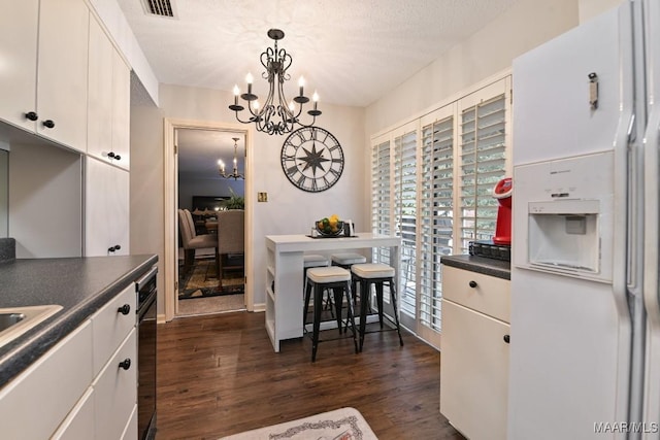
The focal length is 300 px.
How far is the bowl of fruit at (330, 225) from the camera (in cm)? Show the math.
Edge pixels: (315, 225), (342, 225)
Real size ≈ 25.9 cm
Apparent size = 342 - 315 = 27 px
Distance from the camera = focal length * real size / apparent size = 300 * 25.9 / 27 = 287.8 cm
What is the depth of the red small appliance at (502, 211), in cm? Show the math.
Edge pixels: (503, 177), (502, 245)
Real size ≈ 36.1 cm
Apparent size = sqrt((503 - 502)^2 + (245 - 177)^2) = 68 px
Distance from the camera = focal length * real size / apparent size = 300 * 36.1 / 68 = 159.3 cm
